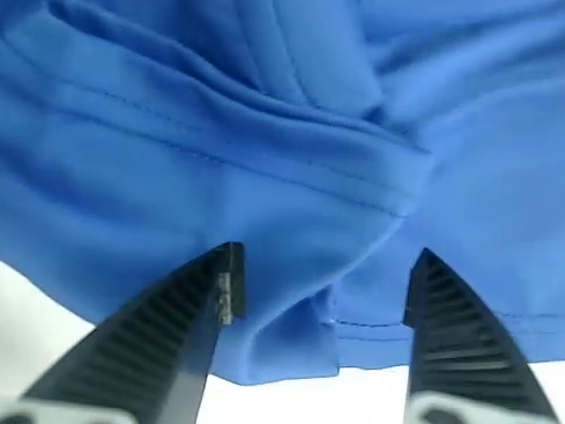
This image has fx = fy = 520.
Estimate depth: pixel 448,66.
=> 129mm.
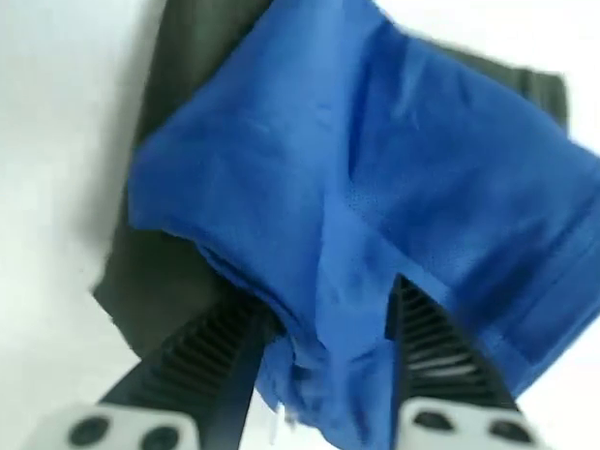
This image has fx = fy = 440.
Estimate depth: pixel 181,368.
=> 92mm.
